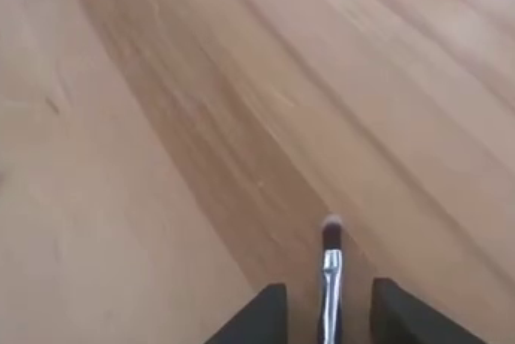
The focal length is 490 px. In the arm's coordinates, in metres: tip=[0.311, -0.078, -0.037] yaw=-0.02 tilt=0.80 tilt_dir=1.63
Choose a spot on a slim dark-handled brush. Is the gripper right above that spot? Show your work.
Slim dark-handled brush: at (330, 274)
Going straight down, the gripper lands at: (334, 305)
Gap right in the picture ≈ -0.001 m
Gap up in the picture ≈ -0.001 m
Picture right, in the arm's axes = (cos(yaw), sin(yaw)) = (cos(-0.02), sin(-0.02)) = (1.000, -0.020)
Picture up, in the arm's axes = (-sin(yaw), cos(yaw)) = (0.020, 1.000)
Move = gap right × picture right + gap up × picture up = -0.001 × (1.000, -0.020) + (-0.001) × (0.020, 1.000) = (-0.001, -0.001) m
New position = tip + move = (0.311, -0.078) + (-0.001, -0.001) = (0.310, -0.079) m
Distance to move = √((-0.001)² + (-0.001)²) = 0.001 m
Lined up (within 0.02 m)? 0.001 < 0.02, so yes
